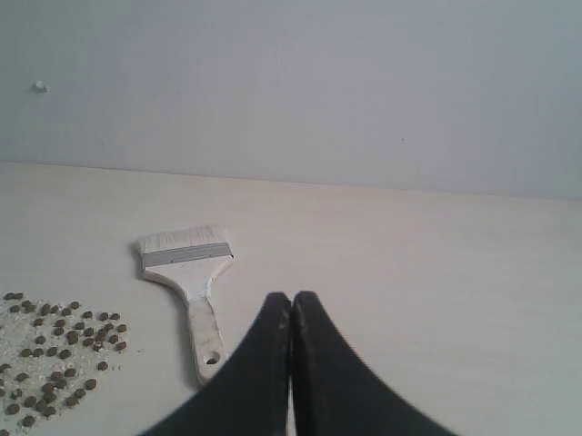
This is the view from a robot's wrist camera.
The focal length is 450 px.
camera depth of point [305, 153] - 67.6 centimetres.
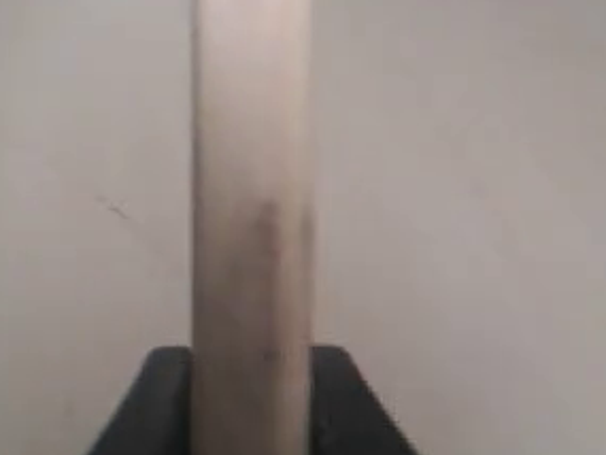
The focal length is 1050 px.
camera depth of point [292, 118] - 8.2 centimetres.
